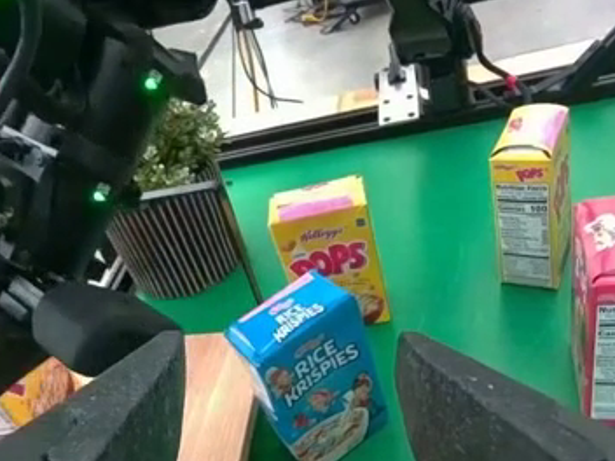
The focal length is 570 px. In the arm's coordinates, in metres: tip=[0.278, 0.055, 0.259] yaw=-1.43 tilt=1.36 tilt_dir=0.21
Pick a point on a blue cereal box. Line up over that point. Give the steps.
Blue cereal box: at (299, 339)
Spot straight below the gripper: below the image
Gap right in the image: about -0.021 m
Gap up in the image: about 0.164 m
Image right, in the arm's axes = (cos(yaw), sin(yaw)) = (cos(-1.43), sin(-1.43)) = (0.140, -0.990)
Image up, in the arm's axes = (-sin(yaw), cos(yaw)) = (0.990, 0.140)
Move = gap right * image right + gap up * image up = -0.021 * (0.140, -0.990) + 0.164 * (0.990, 0.140) = (0.159, 0.044) m
Target = tip + move = (0.278, 0.055) + (0.159, 0.044) = (0.437, 0.099) m
Distance to move = sqrt(0.159^2 + 0.044^2) = 0.165 m
Lined up to begin with (within 0.02 m)? 0.165 >= 0.02, so no
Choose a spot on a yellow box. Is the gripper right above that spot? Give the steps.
Yellow box: at (318, 219)
Spot straight below the gripper: below the image
Gap right in the image: about 0.005 m
Gap up in the image: about 0.279 m
Image right, in the arm's axes = (cos(yaw), sin(yaw)) = (cos(-1.43), sin(-1.43)) = (0.140, -0.990)
Image up, in the arm's axes = (-sin(yaw), cos(yaw)) = (0.990, 0.140)
Move = gap right * image right + gap up * image up = 0.005 * (0.140, -0.990) + 0.279 * (0.990, 0.140) = (0.277, 0.034) m
Target = tip + move = (0.278, 0.055) + (0.277, 0.034) = (0.555, 0.089) m
Distance to move = sqrt(0.277^2 + 0.034^2) = 0.279 m
Lined up (within 0.02 m)? 0.279 >= 0.02, so no
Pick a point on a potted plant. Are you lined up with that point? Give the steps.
Potted plant: at (175, 234)
Spot straight below the gripper: below the image
Gap right in the image: about -0.131 m
Gap up in the image: about 0.383 m
Image right, in the arm's axes = (cos(yaw), sin(yaw)) = (cos(-1.43), sin(-1.43)) = (0.140, -0.990)
Image up, in the arm's axes = (-sin(yaw), cos(yaw)) = (0.990, 0.140)
Move = gap right * image right + gap up * image up = -0.131 * (0.140, -0.990) + 0.383 * (0.990, 0.140) = (0.361, 0.183) m
Target = tip + move = (0.278, 0.055) + (0.361, 0.183) = (0.639, 0.238) m
Distance to move = sqrt(0.361^2 + 0.183^2) = 0.405 m
Lined up (within 0.02 m)? 0.405 >= 0.02, so no
